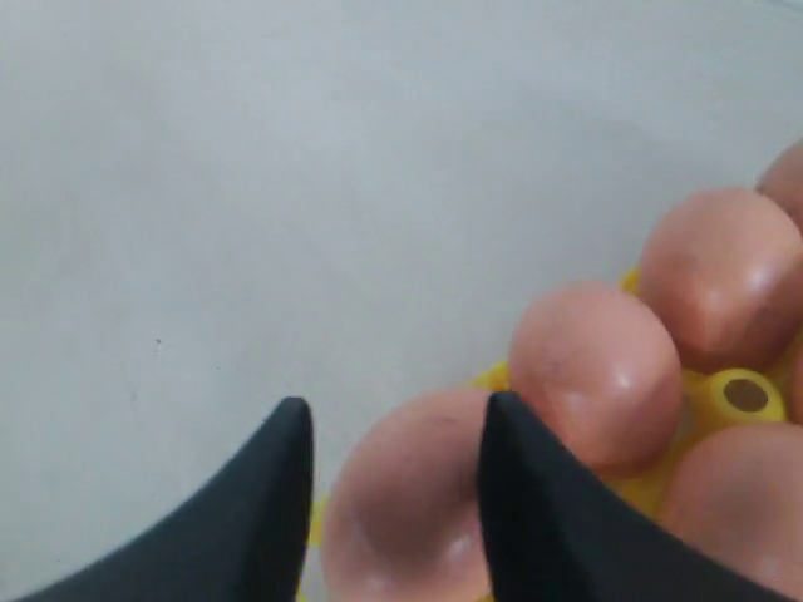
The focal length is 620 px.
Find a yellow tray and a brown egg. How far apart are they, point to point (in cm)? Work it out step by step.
Yellow tray: pixel (734, 395), depth: about 14.9 cm
Brown egg: pixel (595, 364), depth: about 14.4 cm
Offset across the image: about 3.5 cm
Depth offset = 14.9 - 14.4 = 0.5 cm
Straight-line distance = sqrt(offset across the image^2 + depth offset^2) = sqrt(3.5^2 + 0.5^2) = 3.5 cm
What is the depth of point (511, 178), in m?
0.301
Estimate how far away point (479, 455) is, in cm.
11.1
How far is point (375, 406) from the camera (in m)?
0.229
